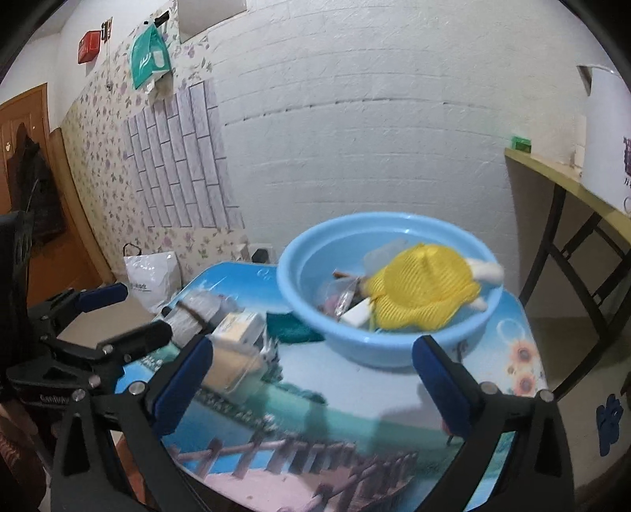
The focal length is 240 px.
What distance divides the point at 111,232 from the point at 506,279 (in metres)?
2.234

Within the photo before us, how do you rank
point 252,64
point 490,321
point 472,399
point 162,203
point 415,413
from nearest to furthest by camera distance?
point 472,399 → point 415,413 → point 490,321 → point 252,64 → point 162,203

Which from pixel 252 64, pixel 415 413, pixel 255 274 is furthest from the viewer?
pixel 252 64

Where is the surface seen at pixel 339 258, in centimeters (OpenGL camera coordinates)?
(3.9, 1.1, -35.7)

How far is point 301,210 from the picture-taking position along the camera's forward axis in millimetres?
792

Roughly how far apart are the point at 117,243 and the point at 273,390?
1.742 metres

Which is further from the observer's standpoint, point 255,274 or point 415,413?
point 255,274

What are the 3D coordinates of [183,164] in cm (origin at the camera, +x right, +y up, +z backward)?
(-52.0, 40.6, -80.9)

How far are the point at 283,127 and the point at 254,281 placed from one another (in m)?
0.496

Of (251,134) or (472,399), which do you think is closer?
(472,399)

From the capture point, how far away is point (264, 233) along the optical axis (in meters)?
0.891

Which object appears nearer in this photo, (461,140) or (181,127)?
(461,140)

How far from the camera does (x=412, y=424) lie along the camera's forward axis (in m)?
0.180

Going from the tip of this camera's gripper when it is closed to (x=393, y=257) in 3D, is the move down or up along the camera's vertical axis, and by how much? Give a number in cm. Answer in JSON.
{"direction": "up", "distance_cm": 4.6}

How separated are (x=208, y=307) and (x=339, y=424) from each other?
21.6 cm

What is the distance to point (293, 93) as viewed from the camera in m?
0.570

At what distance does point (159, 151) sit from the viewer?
794 mm

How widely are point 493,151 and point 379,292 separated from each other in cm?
63.0

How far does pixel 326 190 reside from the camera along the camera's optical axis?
2.386ft

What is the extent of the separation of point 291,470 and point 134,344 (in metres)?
0.167

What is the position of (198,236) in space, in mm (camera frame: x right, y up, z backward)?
(-518, 135, -1005)

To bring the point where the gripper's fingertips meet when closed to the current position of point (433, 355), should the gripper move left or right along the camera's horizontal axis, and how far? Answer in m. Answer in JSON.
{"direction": "right", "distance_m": 0.047}

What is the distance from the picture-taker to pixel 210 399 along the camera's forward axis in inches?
8.86

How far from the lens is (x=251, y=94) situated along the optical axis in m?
0.594

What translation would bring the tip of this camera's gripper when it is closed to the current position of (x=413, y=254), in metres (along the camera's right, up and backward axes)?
(0.086, 0.046, -0.069)

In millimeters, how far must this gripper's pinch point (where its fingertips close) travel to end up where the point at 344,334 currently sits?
50

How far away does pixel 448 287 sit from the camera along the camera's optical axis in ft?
0.542
